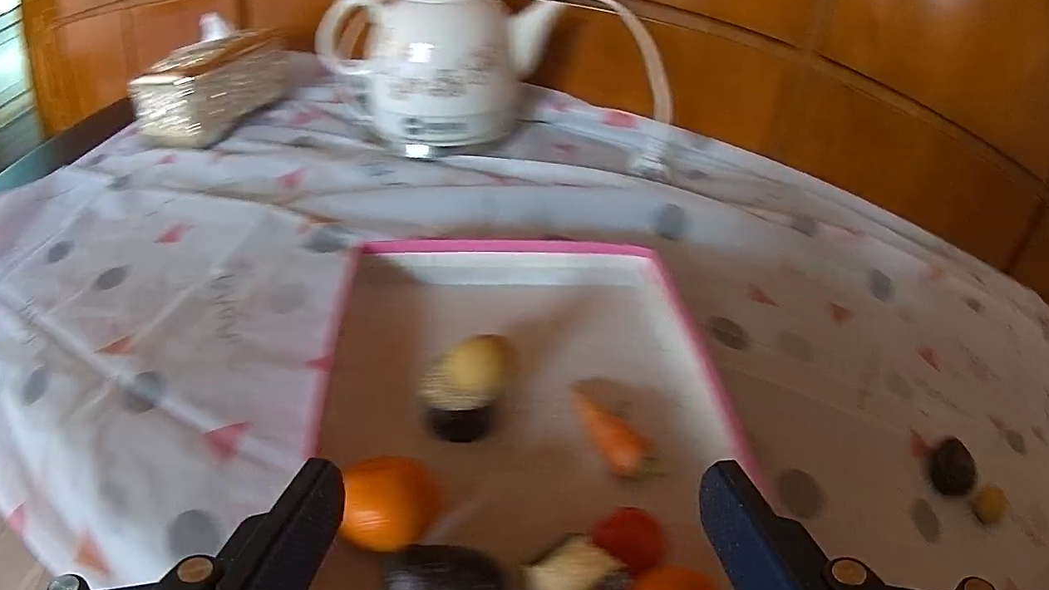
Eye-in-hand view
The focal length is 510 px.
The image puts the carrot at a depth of 0.220 m.
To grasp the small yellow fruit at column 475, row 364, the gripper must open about 0.028 m.
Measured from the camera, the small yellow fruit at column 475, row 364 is 0.211 m away.
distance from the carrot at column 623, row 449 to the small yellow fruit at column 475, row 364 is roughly 0.076 m
